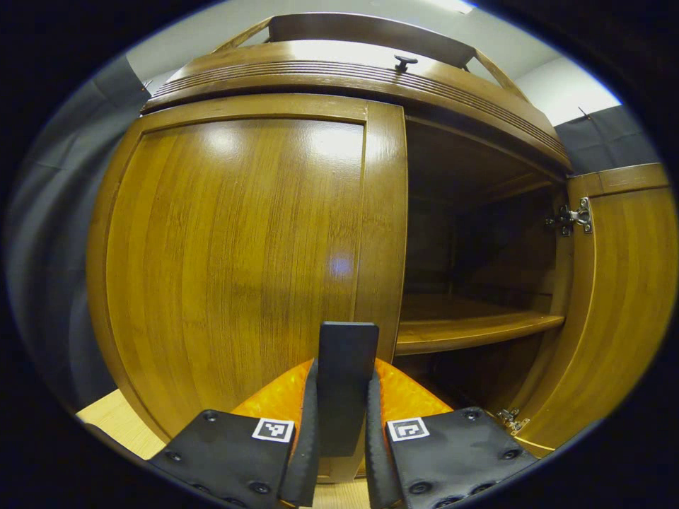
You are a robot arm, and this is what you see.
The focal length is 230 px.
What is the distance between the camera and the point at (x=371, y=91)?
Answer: 14.9 centimetres
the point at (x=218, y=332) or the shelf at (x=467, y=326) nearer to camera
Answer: the point at (x=218, y=332)
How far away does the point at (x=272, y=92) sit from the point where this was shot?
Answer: 14.4 centimetres
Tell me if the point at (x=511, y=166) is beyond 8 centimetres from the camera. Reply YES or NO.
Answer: YES
